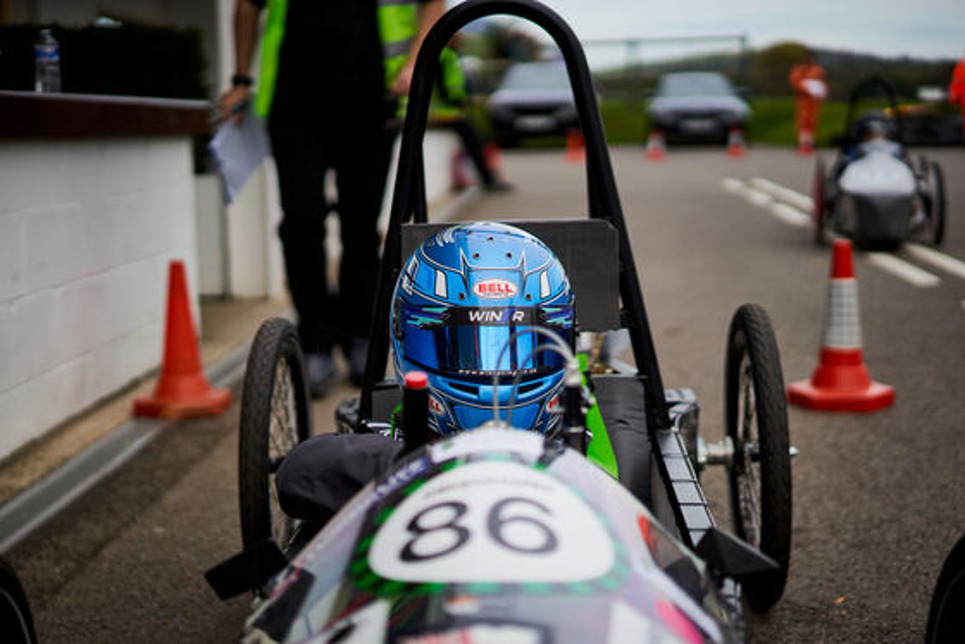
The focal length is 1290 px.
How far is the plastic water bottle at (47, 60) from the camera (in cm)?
595.7
